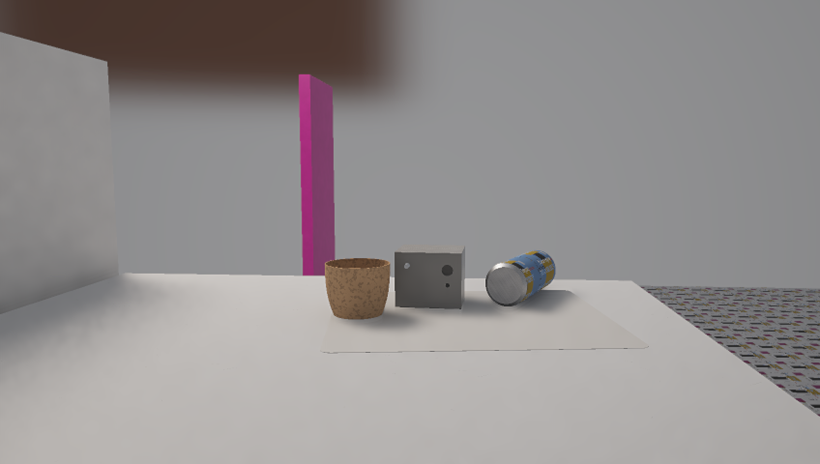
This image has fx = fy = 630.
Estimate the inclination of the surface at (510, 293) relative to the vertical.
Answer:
0°
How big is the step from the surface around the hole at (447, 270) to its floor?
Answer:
0.9 cm
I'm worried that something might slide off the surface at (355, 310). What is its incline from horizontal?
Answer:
73°
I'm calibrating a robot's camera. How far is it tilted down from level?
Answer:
6°
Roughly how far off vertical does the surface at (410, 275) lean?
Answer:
0°
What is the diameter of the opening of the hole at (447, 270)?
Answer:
1.3 cm
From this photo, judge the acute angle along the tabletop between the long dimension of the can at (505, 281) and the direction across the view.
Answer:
62°
